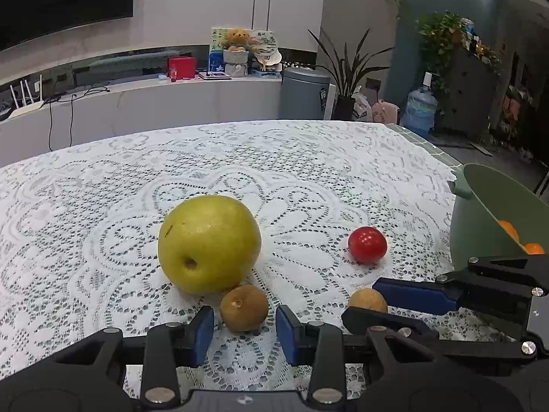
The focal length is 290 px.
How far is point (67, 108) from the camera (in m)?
1.05
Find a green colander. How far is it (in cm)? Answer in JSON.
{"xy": [488, 219], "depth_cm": 13.9}
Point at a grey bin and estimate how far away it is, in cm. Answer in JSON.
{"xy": [304, 92], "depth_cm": 126.2}
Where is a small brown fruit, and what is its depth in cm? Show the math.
Location: (244, 308)
Edge pixels: (219, 314), (268, 303)
Size in the image = √((268 - 219)² + (314 - 303)²) = 50 px
Physical size ≈ 2.8 cm
Distance = focal length · physical size / size in the image = 290 · 2.8 / 50 = 16.2 cm
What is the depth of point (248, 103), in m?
1.41
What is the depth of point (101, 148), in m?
0.35
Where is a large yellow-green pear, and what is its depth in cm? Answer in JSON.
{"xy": [210, 243], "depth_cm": 14.7}
